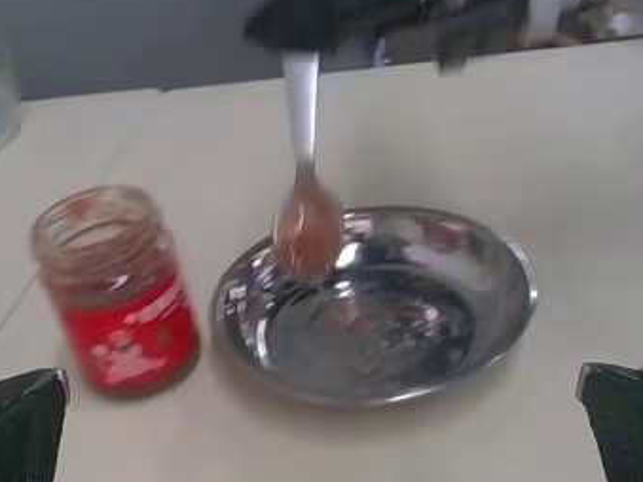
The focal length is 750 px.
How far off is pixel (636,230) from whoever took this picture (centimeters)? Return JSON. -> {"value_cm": 38.7}
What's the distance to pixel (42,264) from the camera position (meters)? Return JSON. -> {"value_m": 0.298}
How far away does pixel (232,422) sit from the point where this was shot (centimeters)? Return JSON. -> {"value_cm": 30.4}
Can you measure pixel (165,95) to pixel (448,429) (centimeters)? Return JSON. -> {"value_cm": 46.1}
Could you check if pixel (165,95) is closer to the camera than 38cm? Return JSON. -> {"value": false}
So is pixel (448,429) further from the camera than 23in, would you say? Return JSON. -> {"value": false}
